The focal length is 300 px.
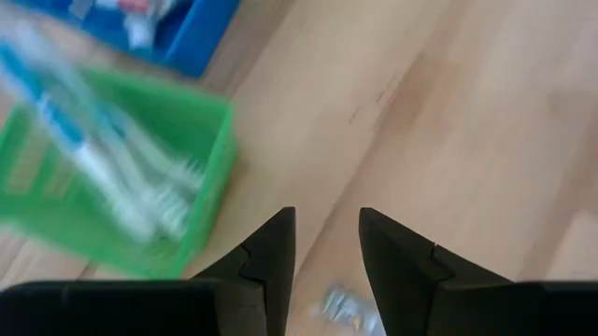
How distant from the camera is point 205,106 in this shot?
181 millimetres

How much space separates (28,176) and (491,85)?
0.342 meters

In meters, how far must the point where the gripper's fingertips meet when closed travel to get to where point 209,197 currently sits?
0.111

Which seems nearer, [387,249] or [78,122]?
[387,249]

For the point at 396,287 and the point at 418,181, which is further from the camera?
the point at 418,181

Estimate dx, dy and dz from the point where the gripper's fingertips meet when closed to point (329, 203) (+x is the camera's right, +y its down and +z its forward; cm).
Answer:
(1.0, 0.5, 11.1)

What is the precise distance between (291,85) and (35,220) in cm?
20.2

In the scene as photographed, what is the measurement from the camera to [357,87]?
0.232 m

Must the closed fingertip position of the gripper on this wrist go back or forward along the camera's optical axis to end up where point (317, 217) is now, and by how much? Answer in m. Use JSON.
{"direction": "forward", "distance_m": 0.110}

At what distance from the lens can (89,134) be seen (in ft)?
0.609

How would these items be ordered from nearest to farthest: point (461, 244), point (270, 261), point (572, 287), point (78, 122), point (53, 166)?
1. point (572, 287)
2. point (270, 261)
3. point (78, 122)
4. point (461, 244)
5. point (53, 166)

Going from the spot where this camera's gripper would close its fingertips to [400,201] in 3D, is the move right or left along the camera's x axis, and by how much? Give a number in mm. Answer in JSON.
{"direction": "right", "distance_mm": 60}

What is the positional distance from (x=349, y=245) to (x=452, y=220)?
0.238 ft

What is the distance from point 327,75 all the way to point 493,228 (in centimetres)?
16.2

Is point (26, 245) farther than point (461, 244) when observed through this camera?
Yes

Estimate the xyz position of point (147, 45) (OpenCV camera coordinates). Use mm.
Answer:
(-124, -101, 241)

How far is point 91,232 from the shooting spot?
20.6cm

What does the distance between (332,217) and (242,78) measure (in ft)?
0.434

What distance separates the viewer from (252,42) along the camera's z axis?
0.250 metres

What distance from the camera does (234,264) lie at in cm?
6.6

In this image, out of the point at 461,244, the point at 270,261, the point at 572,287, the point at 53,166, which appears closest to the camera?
the point at 572,287

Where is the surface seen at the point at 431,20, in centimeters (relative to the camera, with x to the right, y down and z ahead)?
(10.1, -11.7, 23.3)

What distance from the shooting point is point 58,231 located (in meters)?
0.195

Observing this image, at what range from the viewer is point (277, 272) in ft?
0.242

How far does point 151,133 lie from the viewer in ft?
0.748

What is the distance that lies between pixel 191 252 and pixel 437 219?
166 millimetres

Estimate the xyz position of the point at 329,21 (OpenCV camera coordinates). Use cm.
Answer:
(2.3, -12.2, 24.4)
